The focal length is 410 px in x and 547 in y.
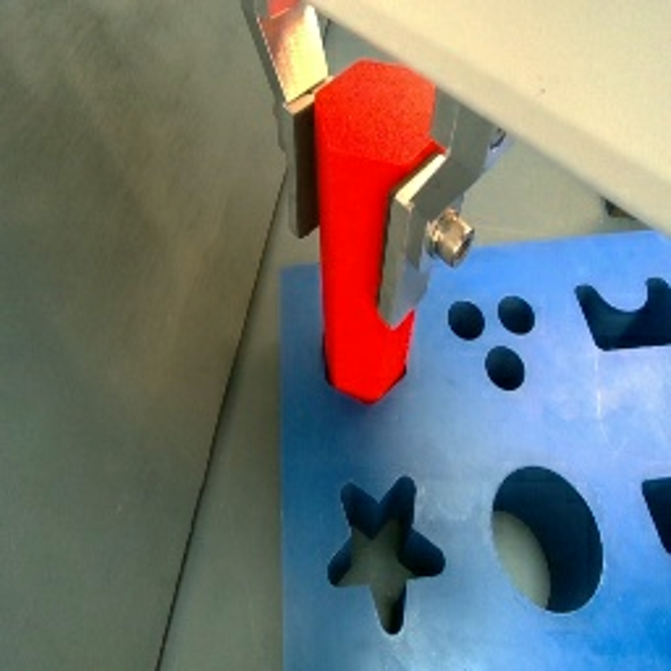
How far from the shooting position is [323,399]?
19.9 centimetres

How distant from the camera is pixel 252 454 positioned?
240mm

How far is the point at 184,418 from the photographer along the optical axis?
8.97 inches

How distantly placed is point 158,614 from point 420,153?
195 mm

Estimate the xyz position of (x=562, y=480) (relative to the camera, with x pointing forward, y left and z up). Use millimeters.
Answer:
(181, -104, -47)

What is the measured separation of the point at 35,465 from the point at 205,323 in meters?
0.103

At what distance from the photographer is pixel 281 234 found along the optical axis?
313 millimetres

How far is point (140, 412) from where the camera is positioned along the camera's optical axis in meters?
0.209

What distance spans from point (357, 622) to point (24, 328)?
0.557 ft

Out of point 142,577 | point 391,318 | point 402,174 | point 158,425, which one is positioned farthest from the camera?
point 158,425

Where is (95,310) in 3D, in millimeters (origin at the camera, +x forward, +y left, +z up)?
(202, 115, 10)

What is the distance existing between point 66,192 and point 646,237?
317mm

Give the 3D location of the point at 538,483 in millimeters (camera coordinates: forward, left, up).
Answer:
(190, -98, -51)

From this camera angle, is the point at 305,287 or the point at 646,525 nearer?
the point at 646,525

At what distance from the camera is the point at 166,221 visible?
9.52 inches

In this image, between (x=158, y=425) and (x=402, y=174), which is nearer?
(x=402, y=174)

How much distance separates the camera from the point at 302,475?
18.4 cm

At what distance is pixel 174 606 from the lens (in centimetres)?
20.8

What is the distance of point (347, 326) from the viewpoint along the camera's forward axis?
0.539 ft

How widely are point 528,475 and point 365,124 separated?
14.1 cm

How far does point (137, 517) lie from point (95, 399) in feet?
0.156

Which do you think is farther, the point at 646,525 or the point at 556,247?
the point at 556,247

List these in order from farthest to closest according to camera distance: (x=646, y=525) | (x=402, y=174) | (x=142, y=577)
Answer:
(x=142, y=577) > (x=646, y=525) > (x=402, y=174)
